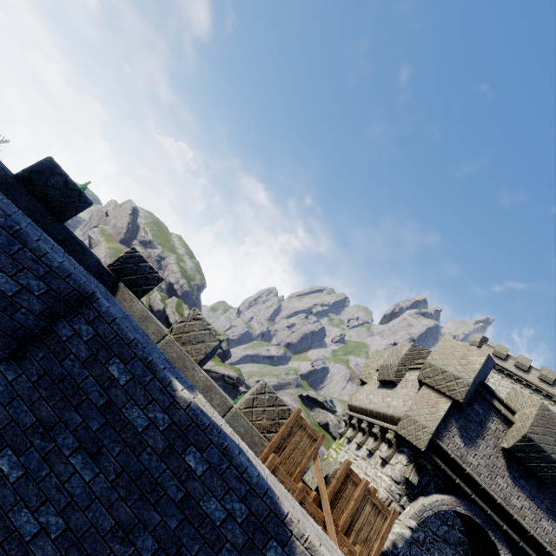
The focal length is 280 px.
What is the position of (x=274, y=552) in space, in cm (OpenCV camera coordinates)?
(-4, 336, 339)

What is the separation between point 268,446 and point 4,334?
5.91 m

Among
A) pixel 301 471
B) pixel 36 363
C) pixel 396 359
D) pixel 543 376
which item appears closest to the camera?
pixel 36 363

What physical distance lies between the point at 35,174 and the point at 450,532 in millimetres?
16752

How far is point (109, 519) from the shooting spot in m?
3.30

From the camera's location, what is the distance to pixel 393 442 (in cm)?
868

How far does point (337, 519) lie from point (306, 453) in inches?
63.9

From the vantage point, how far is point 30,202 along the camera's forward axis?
6.56 metres

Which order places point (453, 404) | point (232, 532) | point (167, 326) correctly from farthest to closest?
point (167, 326)
point (453, 404)
point (232, 532)

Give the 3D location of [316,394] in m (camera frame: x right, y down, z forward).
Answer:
(9.71, 29.34, 69.81)

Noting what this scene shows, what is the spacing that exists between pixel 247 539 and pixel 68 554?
6.63 ft

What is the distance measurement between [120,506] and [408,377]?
992 centimetres

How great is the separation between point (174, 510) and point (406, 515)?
288 inches

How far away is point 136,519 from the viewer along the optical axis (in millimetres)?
3334

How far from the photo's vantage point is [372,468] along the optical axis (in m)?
8.91

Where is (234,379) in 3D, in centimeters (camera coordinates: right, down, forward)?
(-969, 2236, 6141)

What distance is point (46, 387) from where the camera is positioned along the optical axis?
12.0 feet

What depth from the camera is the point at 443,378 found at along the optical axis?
863cm

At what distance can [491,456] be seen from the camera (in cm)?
806

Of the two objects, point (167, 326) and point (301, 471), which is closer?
point (301, 471)

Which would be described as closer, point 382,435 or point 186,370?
point 186,370

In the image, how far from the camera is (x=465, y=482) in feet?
25.8

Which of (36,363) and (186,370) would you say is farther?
(186,370)
